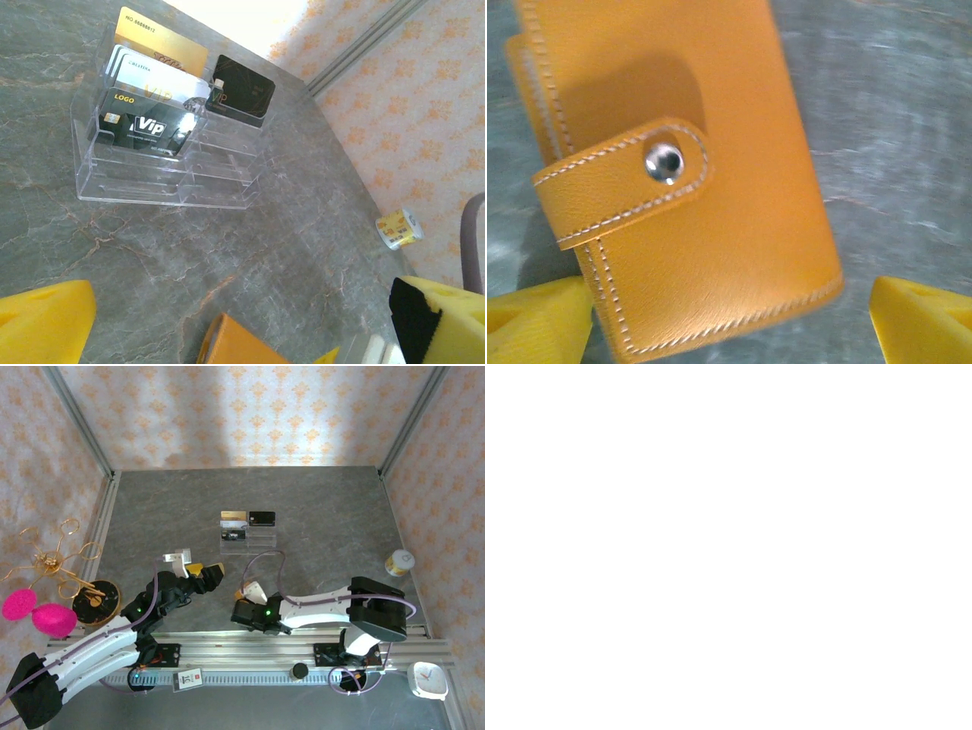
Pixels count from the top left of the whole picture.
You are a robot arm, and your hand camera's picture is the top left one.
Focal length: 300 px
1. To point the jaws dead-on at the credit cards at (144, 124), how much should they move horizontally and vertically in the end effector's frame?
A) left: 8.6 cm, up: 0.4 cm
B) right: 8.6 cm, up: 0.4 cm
A)
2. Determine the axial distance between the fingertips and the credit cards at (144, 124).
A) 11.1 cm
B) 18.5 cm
B)
